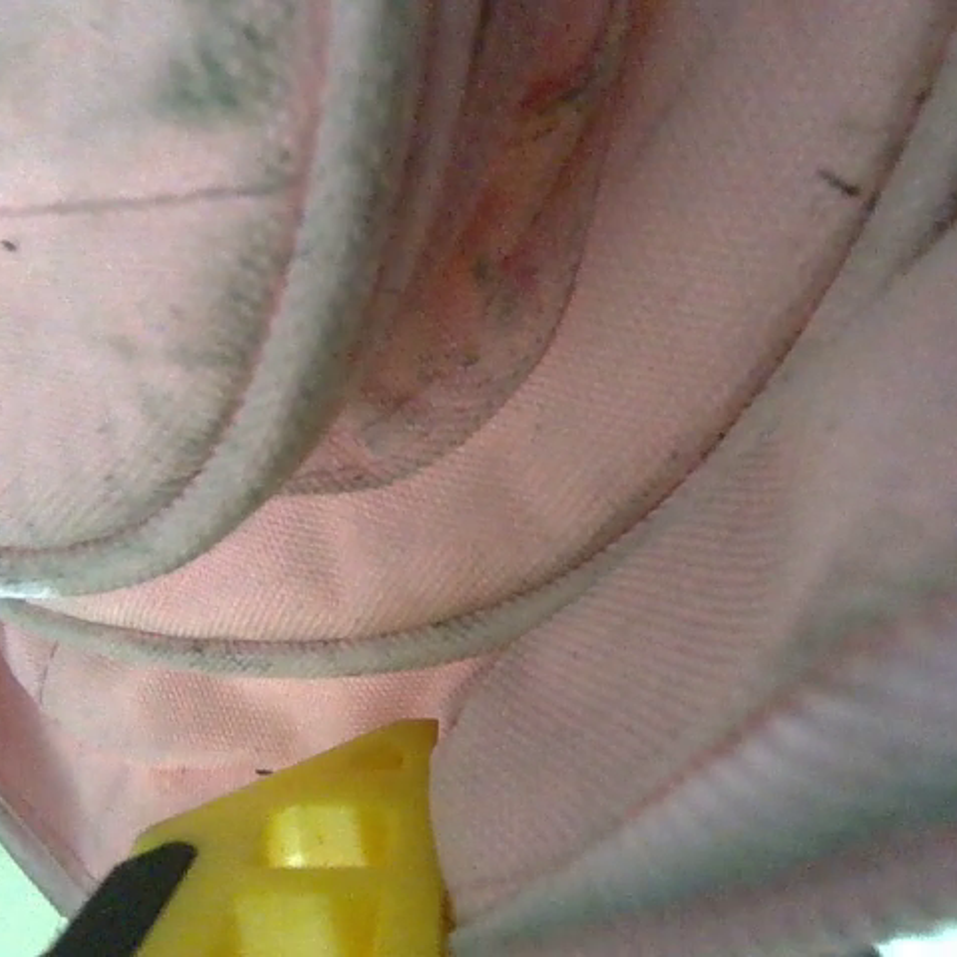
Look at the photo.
Tell me how far into the scene the pink fabric student bag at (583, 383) sits, measured from the camera.
a. 9mm b. 85mm c. 18mm d. 40mm
b
Relative to the hand, does the pink fabric student bag fall on the left or right?
a. right b. left
a
how much up/down does the arm need to go, in the tool frame, to face the pink fabric student bag straight on
a. 43mm down b. 43mm up
b
